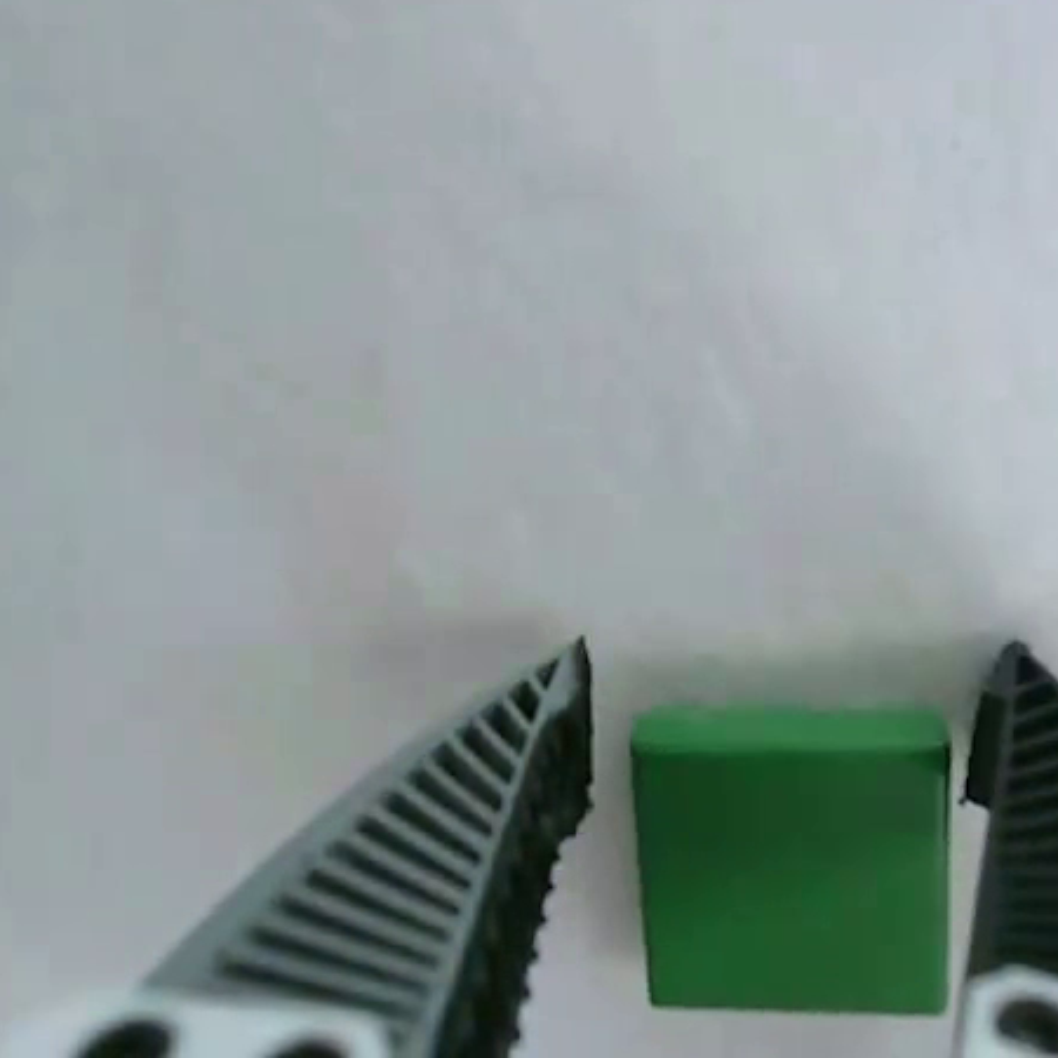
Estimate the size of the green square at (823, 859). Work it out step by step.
Real span ≈ 3.4 cm
Endpoints: (639, 858), (949, 861)
Span in pixels = √((949 - 639)² + (861 - 858)²) = 310 px
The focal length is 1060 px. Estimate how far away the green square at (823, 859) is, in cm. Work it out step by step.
Depth = focal length × real span / span in pixels = 1060 × 3.4 / 310 = 11.6 cm
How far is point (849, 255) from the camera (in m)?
0.108
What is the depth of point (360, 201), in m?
0.112
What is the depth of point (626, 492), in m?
0.117
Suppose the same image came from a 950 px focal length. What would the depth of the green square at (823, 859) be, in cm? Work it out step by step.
Depth = focal length × real span / span in pixels = 950 × 3.4 / 310 = 10.4 cm
